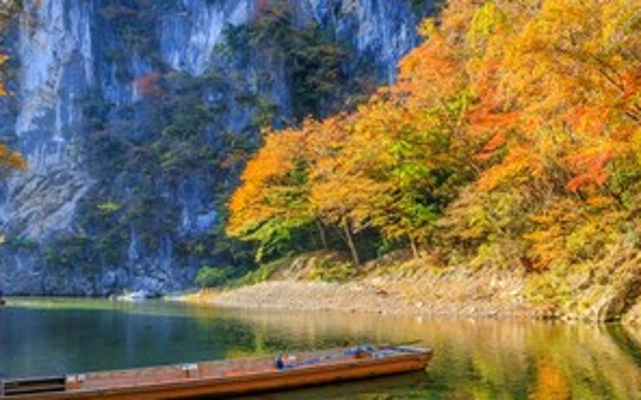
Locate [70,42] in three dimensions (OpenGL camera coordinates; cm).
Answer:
(-2382, 1517, -6408)

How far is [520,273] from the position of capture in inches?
973

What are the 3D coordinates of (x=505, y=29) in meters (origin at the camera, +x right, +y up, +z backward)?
(7.81, 7.18, -26.69)

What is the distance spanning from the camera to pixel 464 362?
13.6 metres

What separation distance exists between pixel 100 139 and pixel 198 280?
759 inches

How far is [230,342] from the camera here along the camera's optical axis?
731 inches

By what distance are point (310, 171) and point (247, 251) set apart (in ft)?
38.5

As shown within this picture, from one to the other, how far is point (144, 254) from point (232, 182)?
9.55 metres

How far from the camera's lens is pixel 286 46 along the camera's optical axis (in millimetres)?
54154

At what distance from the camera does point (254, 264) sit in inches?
1818

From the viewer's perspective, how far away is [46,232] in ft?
190

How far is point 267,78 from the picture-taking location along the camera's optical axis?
53.5 meters

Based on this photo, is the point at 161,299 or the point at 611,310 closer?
the point at 611,310

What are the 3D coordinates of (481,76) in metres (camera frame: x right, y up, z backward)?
(7.01, 5.33, -27.53)

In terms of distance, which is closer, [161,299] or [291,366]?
[291,366]

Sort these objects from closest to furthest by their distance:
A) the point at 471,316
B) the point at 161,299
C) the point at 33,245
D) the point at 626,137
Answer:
the point at 626,137 → the point at 471,316 → the point at 161,299 → the point at 33,245

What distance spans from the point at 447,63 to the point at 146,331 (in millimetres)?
19661

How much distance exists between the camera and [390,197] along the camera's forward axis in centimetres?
3180

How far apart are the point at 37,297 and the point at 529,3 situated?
45.1m

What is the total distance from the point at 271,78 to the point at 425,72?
22723 mm

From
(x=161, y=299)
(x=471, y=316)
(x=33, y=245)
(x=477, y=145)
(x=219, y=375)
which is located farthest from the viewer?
(x=33, y=245)

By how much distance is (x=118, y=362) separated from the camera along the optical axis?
50.1 feet

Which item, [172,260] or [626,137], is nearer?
[626,137]
